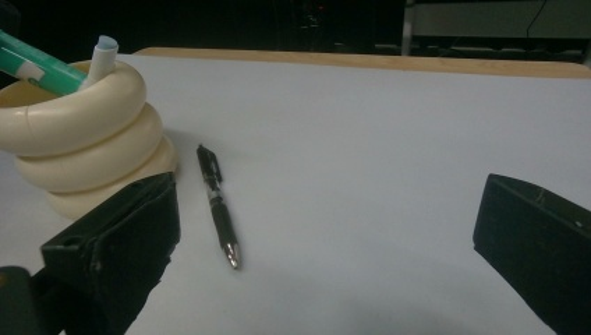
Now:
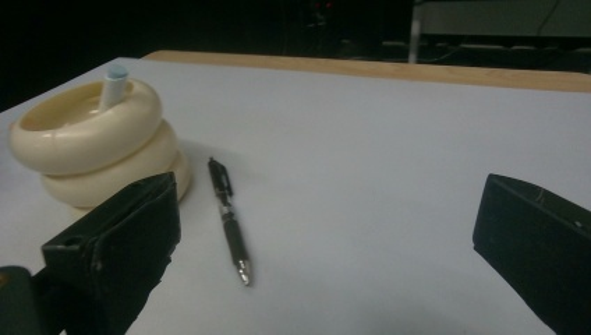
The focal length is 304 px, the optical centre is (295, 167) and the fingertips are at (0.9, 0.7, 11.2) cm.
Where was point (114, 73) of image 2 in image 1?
[106, 44]
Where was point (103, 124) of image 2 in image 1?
[82, 103]
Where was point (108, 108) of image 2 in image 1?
[88, 86]
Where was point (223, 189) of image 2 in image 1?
[212, 174]
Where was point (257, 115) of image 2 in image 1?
[247, 104]
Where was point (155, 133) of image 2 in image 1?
[138, 115]
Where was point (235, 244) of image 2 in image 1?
[224, 227]
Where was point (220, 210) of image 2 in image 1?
[209, 194]
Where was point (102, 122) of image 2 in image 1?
[81, 99]
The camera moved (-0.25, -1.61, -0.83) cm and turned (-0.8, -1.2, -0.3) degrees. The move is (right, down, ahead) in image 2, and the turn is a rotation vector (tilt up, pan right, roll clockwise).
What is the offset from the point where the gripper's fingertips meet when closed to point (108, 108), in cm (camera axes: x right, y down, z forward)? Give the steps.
Same point in image 1: (88, 86)
Lens distortion: small
With the camera's turn undone = (88, 86) rotated by (0.8, 1.2, 0.3) degrees = (97, 82)
Parallax in y = 82 - 108 = -26 px
Pixels from centre = 82 - 167 = -85 px
Depth = (focal length · move down - pixels from centre · move ahead) / parallax = (304 · (-1.61) - (-85) · (-0.83)) / (-26) = (-489.44 - 70.55) / (-26) = -559.99 / (-26) = 21.5 cm
Right of the camera ≈ -13.4 cm
Down from the camera ≈ -4.2 cm
Offset = (right, down, depth) - fingertips = (-13.4, -4.2, 21.5) - (0.9, 0.7, 11.2) = (-14.3, -4.9, 10.3) cm
Between the fingers? no
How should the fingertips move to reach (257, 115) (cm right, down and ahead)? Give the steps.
Same point in image 1: (247, 104)
Lens distortion: small
With the camera's turn undone = (247, 104) rotated by (0.8, 1.2, 0.3) degrees = (254, 100)
Parallax in y = 100 - 115 = -15 px
Pixels from centre = 100 - 167 = -67 px
Depth = (focal length · move down - pixels from centre · move ahead) / parallax = (304 · (-1.61) - (-67) · (-0.83)) / (-15) = (-489.44 - 55.61) / (-15) = -545.05 / (-15) = 36.3 cm
Right of the camera = (x - centre x) · depth / focal length = (257 - 295) · 36.3 / 304 = -4.5 cm
Down from the camera = (y - centre y) · depth / focal length = (115 - 167) · 36.3 / 304 = -6.2 cm
Offset = (right, down, depth) - fingertips = (-4.5, -6.2, 36.3) - (0.9, 0.7, 11.2) = (-5.4, -6.9, 25.1) cm
Between the fingers? no
